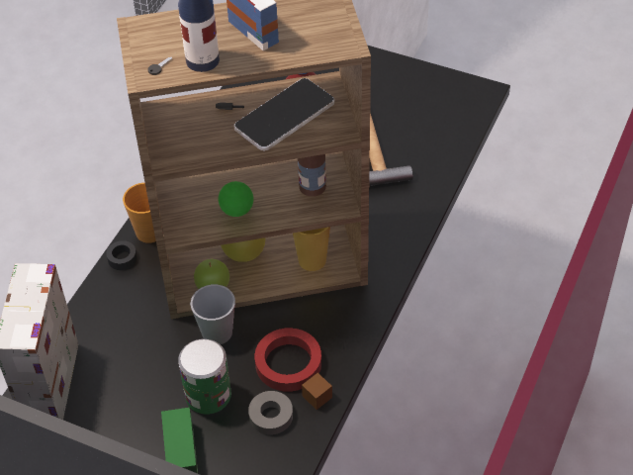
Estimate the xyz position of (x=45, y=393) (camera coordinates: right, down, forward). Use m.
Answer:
(-0.414, 0.237, 1.909)

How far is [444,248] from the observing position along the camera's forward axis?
3302 mm

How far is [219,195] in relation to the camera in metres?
1.993

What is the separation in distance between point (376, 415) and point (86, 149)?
1.194 meters

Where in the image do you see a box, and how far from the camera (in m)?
(255, 20), 1.731 m

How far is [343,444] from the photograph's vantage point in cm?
293.2

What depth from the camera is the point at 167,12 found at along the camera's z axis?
1820mm

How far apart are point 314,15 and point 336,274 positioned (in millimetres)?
516

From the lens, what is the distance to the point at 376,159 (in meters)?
2.304

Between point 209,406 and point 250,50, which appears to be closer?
point 250,50

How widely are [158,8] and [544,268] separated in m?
1.517

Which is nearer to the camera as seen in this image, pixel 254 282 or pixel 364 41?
pixel 364 41

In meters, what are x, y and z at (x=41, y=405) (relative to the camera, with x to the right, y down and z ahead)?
(-0.426, 0.259, 1.936)

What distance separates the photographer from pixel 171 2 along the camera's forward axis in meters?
3.971

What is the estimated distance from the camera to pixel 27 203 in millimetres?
3439

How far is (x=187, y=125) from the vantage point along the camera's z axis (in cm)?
191.1

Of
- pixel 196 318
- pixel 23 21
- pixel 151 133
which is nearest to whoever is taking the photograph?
pixel 151 133

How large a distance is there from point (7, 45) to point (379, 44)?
121.7 centimetres
